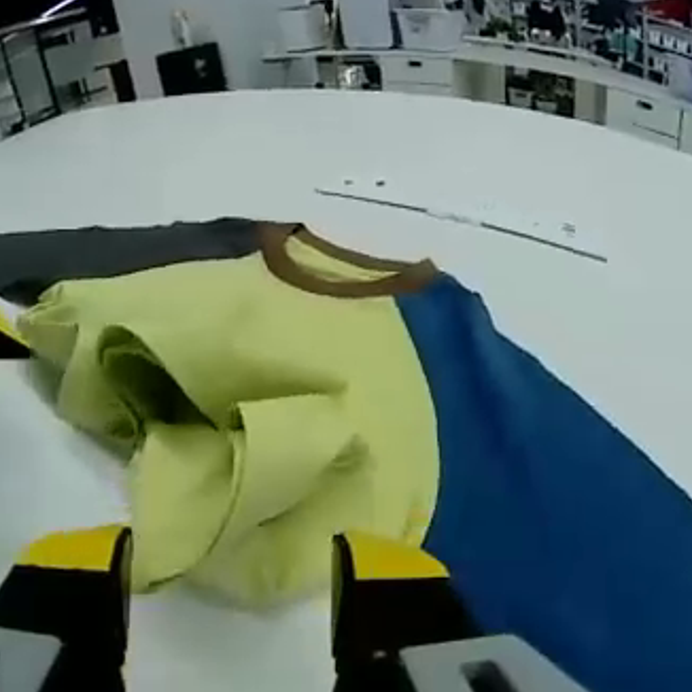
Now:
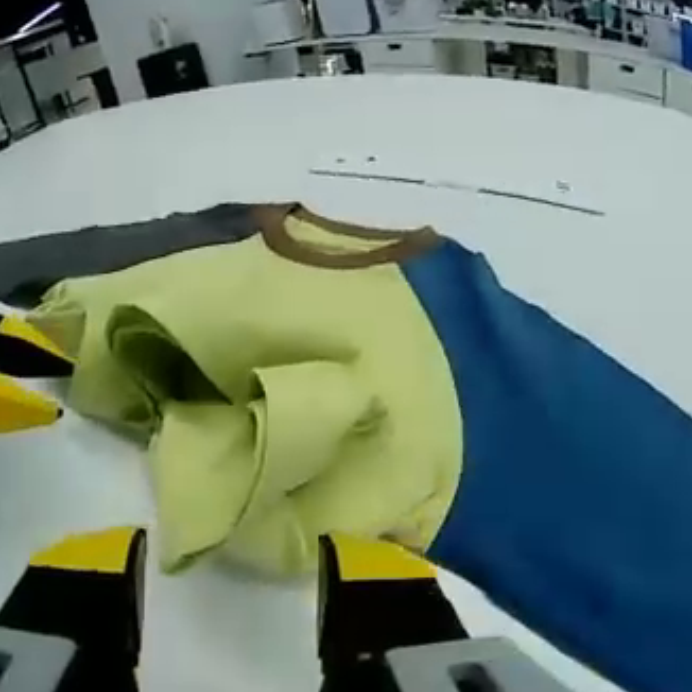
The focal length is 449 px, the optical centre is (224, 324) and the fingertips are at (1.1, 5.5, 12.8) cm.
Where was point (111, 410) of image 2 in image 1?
[98, 422]
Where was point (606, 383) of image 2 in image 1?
[590, 440]
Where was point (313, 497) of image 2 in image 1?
[288, 528]
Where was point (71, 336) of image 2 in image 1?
[63, 341]
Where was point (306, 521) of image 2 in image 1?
[280, 551]
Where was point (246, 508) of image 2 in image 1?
[220, 536]
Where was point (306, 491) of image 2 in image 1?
[282, 521]
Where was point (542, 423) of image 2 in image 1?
[520, 474]
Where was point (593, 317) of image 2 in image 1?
[584, 371]
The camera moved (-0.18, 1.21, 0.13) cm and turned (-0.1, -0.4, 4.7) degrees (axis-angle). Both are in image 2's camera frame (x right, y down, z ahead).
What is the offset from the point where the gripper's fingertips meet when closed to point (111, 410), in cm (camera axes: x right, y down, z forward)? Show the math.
Match in image 1: (98, 422)
Lens distortion: too large to triangulate
Depth ≈ 21.9 cm
Right of the camera ≈ -5.7 cm
Down from the camera ≈ 4.4 cm
From the fingertips = (right, down, depth) - fingertips = (-5.7, 4.4, 21.9) - (1.1, 5.5, 12.8) = (-6.8, -1.1, 9.1) cm
Would closing now pinch that exact spot? no
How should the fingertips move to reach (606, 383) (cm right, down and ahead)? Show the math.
Match in image 1: (590, 440)
Lens distortion: too large to triangulate
Depth ≈ 15.6 cm
Right of the camera ≈ 18.3 cm
Down from the camera ≈ 2.8 cm
From the fingertips = (right, down, depth) - fingertips = (18.3, 2.8, 15.6) - (1.1, 5.5, 12.8) = (17.2, -2.7, 2.8) cm
Would closing now pinch that exact spot? no
